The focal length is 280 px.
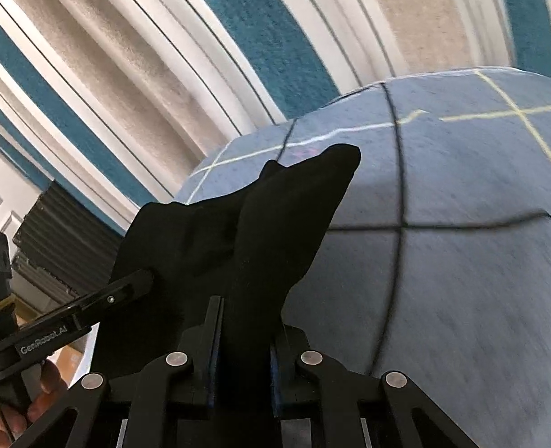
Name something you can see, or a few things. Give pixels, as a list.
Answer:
- pants (278, 221)

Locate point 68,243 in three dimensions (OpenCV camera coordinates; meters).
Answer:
(-0.951, 0.082, 1.026)

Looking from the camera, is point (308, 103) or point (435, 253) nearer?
point (435, 253)

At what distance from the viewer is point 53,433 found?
0.036 meters

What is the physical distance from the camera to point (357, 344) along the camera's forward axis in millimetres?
161

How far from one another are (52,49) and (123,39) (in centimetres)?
28.8

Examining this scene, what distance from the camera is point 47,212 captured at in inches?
37.19

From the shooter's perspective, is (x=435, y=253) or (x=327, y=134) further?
(x=327, y=134)

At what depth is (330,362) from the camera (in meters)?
0.076

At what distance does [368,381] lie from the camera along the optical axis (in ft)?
0.228

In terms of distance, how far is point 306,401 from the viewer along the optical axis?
2.56 inches

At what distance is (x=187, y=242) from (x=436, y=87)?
363 millimetres

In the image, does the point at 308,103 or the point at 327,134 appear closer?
the point at 327,134

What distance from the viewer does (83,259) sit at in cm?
108.6

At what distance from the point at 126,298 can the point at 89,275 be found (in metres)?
1.263

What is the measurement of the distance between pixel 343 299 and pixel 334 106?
0.323 metres

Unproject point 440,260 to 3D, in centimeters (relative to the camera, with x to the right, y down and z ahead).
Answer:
(11.4, 2.3, 16.5)

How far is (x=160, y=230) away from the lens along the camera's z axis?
0.681 feet
